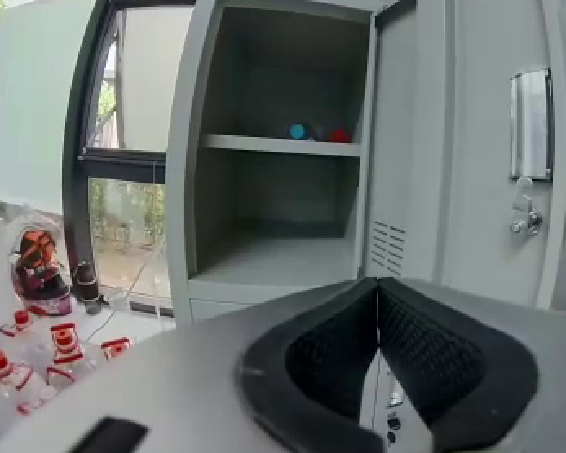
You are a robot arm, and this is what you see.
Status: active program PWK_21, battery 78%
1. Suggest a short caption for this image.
Gripper facing an open grey metal locker
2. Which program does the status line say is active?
The active program is PWK_21.
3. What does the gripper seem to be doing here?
Reaching toward an open locker
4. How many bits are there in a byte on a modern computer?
Eight bits
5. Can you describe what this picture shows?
A gripper with black fingers points at an open grey metal locker holding a small blue item and a small red item on its shelf, with a window and red-capped plastic bottles to the left.
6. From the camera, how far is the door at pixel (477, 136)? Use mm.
162 millimeters
